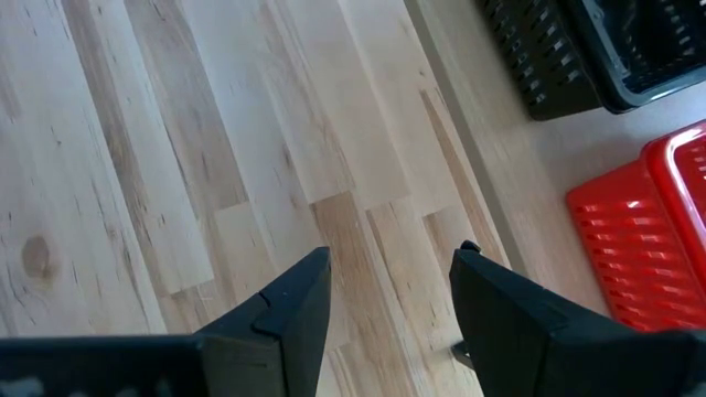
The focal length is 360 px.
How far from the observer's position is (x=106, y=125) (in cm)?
27.8

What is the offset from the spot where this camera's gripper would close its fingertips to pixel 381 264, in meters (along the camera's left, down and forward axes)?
(-0.009, 0.037, 0.202)

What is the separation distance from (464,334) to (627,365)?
0.168ft

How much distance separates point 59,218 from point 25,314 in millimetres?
69

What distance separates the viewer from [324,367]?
0.288 meters

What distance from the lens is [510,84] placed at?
185mm

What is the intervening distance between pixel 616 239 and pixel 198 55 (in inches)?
12.66

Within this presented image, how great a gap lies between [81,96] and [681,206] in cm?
37.3

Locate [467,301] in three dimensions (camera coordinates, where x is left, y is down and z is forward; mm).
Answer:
(-28, 26, 91)

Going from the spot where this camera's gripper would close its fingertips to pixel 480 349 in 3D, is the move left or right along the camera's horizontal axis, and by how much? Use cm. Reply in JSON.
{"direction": "right", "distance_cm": 1.9}

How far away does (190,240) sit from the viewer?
279 mm

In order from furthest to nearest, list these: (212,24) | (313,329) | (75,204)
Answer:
(212,24) > (75,204) > (313,329)

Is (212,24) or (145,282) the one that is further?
(212,24)

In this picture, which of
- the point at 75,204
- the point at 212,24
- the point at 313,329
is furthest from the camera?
the point at 212,24

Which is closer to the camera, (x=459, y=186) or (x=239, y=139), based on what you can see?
(x=239, y=139)

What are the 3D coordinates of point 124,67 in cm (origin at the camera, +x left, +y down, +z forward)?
(19.0, -10.7, 28.7)

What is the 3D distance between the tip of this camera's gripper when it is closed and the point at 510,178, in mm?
100

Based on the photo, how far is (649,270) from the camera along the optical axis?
0.477 ft

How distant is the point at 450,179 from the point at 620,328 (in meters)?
0.283

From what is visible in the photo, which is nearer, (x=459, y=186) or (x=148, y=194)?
(x=148, y=194)

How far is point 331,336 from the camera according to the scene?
292 millimetres

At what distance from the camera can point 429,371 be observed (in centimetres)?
30.7

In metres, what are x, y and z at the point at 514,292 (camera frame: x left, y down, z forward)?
(-0.033, 0.019, 0.074)

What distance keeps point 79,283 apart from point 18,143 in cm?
11.4

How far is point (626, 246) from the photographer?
0.152 meters

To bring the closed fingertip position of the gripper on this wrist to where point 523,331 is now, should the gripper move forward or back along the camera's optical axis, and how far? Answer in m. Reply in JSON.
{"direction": "back", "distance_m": 0.042}

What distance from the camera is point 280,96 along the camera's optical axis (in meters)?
0.312
